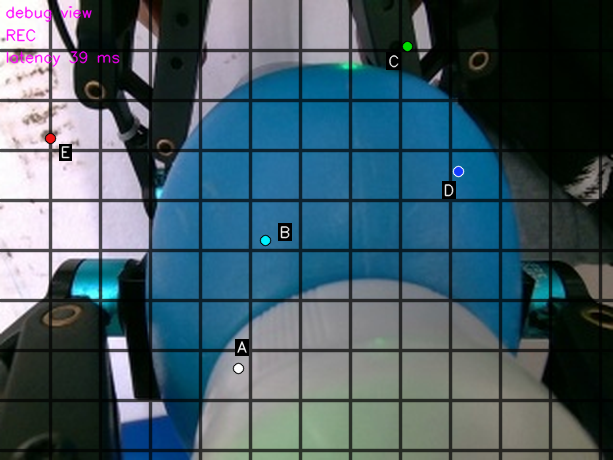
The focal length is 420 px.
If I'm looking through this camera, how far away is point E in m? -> 0.240 m.
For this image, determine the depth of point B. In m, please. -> I'd estimate 0.080 m.
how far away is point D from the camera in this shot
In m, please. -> 0.086 m or so.
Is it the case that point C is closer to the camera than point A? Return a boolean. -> False
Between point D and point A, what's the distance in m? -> Around 0.057 m.
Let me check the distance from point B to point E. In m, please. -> Straight line: 0.225 m.
